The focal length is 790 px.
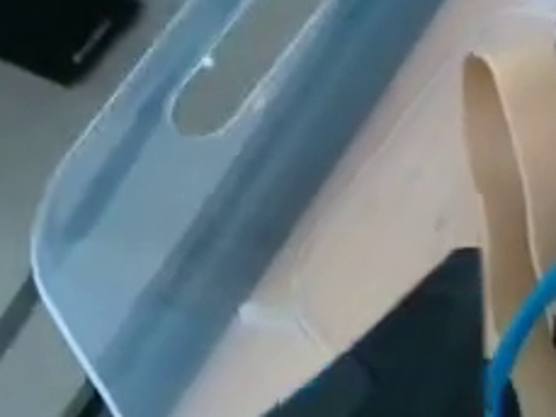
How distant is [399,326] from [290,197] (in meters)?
0.160

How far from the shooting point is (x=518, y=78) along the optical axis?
0.528ft

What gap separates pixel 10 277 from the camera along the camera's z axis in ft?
5.676

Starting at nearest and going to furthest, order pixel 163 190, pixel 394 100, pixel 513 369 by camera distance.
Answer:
pixel 513 369 → pixel 163 190 → pixel 394 100

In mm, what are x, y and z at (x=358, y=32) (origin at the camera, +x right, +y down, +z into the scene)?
(22, -49, 220)

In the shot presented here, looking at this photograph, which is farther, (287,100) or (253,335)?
(253,335)

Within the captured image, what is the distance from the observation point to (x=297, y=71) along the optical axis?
0.713 feet

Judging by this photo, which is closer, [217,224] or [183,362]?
[217,224]

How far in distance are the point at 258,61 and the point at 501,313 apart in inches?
3.89

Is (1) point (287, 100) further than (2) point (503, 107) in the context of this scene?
Yes

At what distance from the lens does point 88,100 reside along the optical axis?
175.0cm

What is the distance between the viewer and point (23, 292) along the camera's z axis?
1.696 m

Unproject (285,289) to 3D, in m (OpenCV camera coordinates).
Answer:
(0.003, 0.024, 0.245)

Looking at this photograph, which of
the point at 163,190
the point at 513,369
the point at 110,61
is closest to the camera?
the point at 513,369

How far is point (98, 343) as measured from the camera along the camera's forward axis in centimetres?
18.2

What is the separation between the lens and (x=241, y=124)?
21.8 cm

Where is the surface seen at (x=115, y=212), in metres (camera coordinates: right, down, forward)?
(-0.037, 0.000, 0.206)

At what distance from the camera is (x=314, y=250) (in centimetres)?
24.3

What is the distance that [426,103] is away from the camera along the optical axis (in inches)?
9.21

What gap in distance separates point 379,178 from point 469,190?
0.031 metres

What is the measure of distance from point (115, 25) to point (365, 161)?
62.07 inches

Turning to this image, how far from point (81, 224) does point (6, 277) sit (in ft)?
5.308
